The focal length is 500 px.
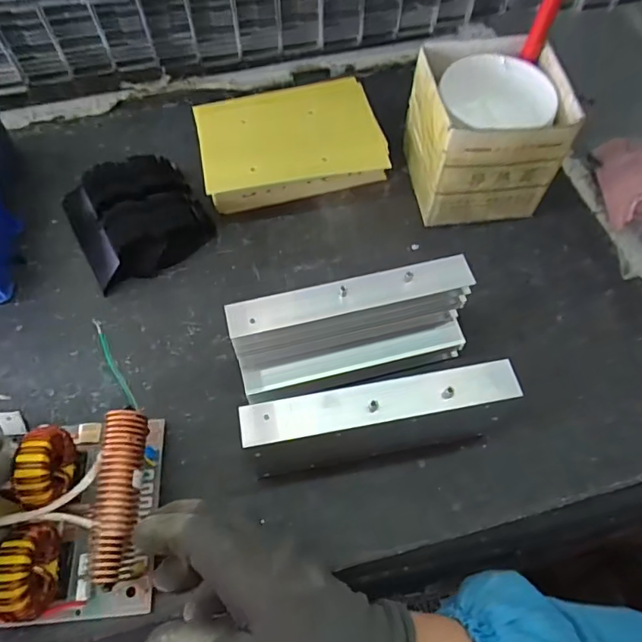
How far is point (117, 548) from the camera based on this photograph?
291mm

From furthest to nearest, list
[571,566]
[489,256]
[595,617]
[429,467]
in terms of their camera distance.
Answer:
[571,566] → [489,256] → [429,467] → [595,617]

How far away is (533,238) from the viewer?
0.480 m

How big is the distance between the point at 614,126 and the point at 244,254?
0.436m

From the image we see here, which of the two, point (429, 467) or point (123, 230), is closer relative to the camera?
point (429, 467)

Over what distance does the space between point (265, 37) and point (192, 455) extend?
49.8 cm

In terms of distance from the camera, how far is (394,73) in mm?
601

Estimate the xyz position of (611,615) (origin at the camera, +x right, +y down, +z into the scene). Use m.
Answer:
(0.174, 0.176, 0.298)

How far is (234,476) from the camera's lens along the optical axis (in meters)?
0.359

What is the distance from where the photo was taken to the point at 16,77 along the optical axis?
1.860 ft

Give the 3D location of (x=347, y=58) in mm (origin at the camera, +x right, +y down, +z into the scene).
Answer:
(32, -324, 616)

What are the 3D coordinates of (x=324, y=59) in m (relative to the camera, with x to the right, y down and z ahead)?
(0.004, -0.323, 0.615)

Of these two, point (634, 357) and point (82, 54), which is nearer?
point (634, 357)

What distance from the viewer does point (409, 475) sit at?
1.184 feet

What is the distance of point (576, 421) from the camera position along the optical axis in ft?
1.266

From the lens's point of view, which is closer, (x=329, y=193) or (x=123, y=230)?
(x=123, y=230)

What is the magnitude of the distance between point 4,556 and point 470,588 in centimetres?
27.9

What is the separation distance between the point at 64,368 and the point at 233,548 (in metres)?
0.228

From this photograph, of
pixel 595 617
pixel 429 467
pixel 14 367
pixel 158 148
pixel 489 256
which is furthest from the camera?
pixel 158 148

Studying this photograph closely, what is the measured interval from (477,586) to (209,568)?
0.562 ft

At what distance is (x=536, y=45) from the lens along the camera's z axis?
17.19 inches

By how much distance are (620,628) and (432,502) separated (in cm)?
12.4

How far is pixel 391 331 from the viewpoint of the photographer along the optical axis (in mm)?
406
